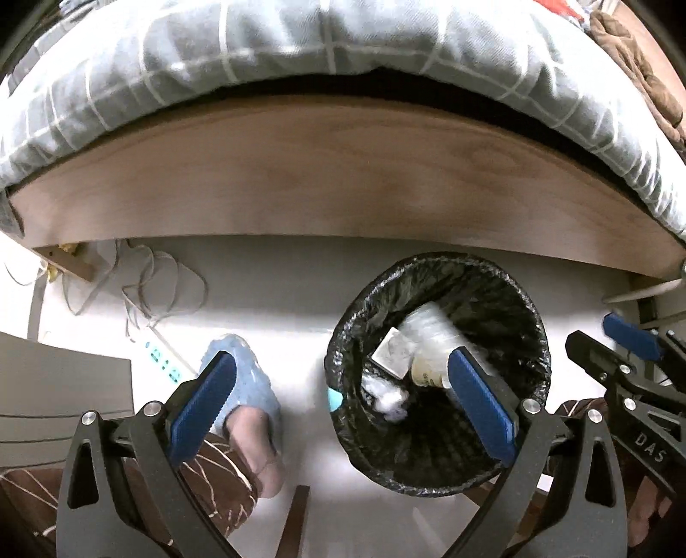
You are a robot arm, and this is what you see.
distance from camera to the point at [456, 238]? Report lengths in inches. Digits only.
11.0
How far into the scene is the point at [317, 233], counting from the camera? Report lengths in inches. Digits only.
11.2
Please verify whether the lens is less than 2.4 in from the point at [296, 108]. Answer yes or no.
No
If you measured from the camera, how much farther would the point at [426, 289] be than the point at [266, 62]? Report lengths in inches. Digits only.
9.7
Give the 3D distance separating the point at [266, 62] and the point at [426, 289]. Report lengths in inches. Digits only.
12.1
How much distance separates the camera from the point at [413, 238]? Report lengths in inches. Digits only.
11.2
